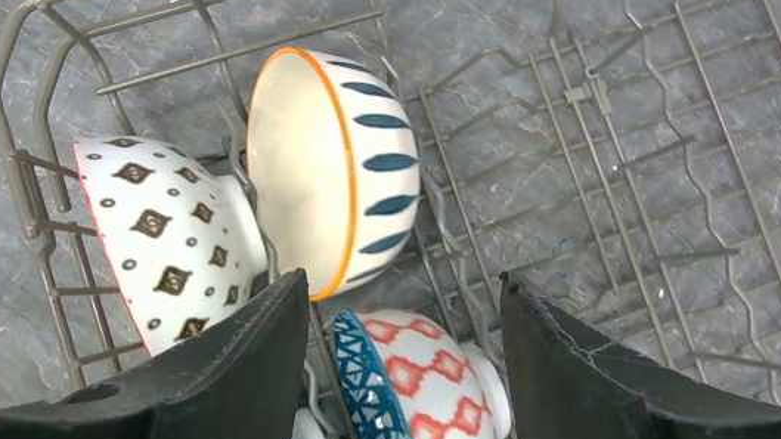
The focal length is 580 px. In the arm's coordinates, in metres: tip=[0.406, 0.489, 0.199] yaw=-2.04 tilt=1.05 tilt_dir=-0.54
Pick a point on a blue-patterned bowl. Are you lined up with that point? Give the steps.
Blue-patterned bowl: pixel (332, 169)
Where the gripper would land if lowered straight down: (374, 302)
Gap right in the image ≈ -0.019 m
Gap up in the image ≈ 0.050 m
Image right, in the arm's axes = (cos(yaw), sin(yaw)) = (cos(-2.04), sin(-2.04)) = (-0.452, -0.892)
Image up, in the arm's axes = (-sin(yaw), cos(yaw)) = (0.892, -0.452)
Move = gap right · image right + gap up · image up = -0.019 · (-0.452, -0.892) + 0.050 · (0.892, -0.452) = (0.053, -0.006) m
Goal = tip + move = (0.406, 0.489) + (0.053, -0.006) = (0.459, 0.483) m
Distance to move = √(0.053² + (-0.006)²) = 0.053 m
Lined up (within 0.02 m)? 0.053 ≥ 0.02, so no
